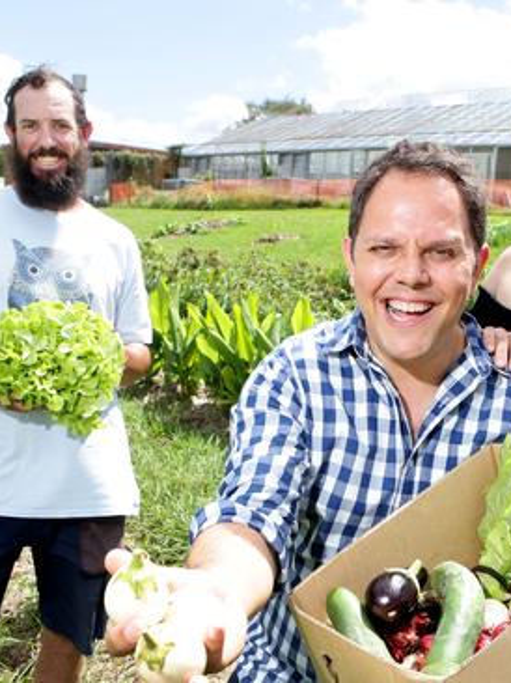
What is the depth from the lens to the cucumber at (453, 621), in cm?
121.0
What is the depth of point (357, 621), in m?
1.208
